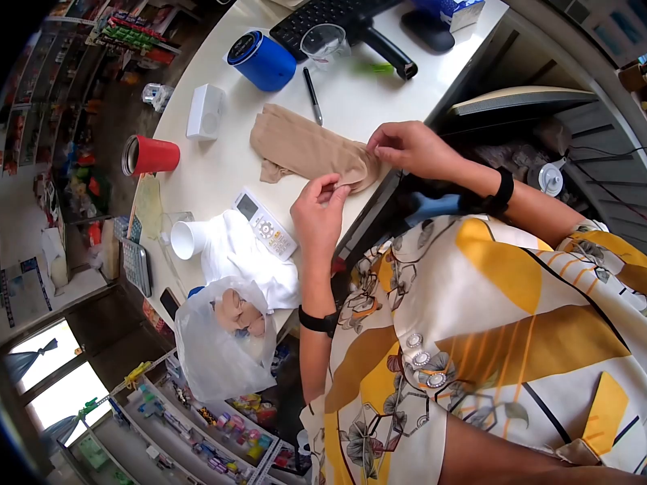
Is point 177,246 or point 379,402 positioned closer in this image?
point 379,402

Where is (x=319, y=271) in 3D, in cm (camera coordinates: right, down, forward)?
(-0.6, 4.1, 35.3)

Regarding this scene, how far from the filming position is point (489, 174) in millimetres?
263

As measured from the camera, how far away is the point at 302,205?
0.35 metres

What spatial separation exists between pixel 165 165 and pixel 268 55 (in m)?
0.35

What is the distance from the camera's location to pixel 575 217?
7.90 inches

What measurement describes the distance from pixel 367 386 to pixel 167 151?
61.0 centimetres

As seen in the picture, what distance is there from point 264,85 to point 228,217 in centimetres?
26.3

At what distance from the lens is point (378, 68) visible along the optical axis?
349mm

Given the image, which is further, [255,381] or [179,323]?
[255,381]

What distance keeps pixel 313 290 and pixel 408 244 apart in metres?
0.15

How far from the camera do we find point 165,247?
23.06 inches

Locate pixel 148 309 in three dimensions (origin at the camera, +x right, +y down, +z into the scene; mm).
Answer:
(-1702, 615, 1897)

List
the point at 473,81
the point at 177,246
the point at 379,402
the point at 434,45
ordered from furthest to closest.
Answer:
the point at 473,81, the point at 177,246, the point at 434,45, the point at 379,402

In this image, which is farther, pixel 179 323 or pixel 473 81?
pixel 473 81

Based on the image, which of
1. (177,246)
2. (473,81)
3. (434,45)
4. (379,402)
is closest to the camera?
(379,402)

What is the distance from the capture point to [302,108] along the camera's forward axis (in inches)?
15.97

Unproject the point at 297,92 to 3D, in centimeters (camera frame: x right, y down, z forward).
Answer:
(-5.5, -27.8, 40.3)

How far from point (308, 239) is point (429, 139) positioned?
21.4cm

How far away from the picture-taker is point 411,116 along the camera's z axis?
362 millimetres

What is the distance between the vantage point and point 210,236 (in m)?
0.48

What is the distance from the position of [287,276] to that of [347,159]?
223 mm

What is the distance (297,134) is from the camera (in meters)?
0.40
